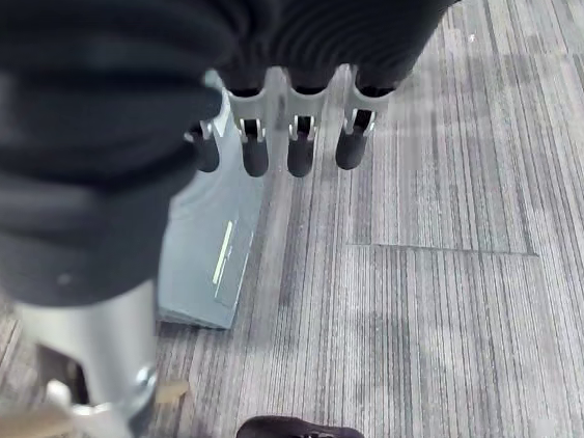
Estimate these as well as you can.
- If I'm looking through this camera, how far away is the spot at pixel column 387, row 135?
- 709 millimeters
- ok so the spot at pixel column 243, row 352 and the spot at pixel column 17, row 332, which one is further away from the camera in this shot
- The spot at pixel column 17, row 332
- Please determine whether the spot at pixel column 294, row 376 is closer to the camera than the spot at pixel column 473, row 212.
- Yep
- Check whether the spot at pixel column 497, row 353 lies at a greater depth than the spot at pixel column 338, row 201.
- Nope
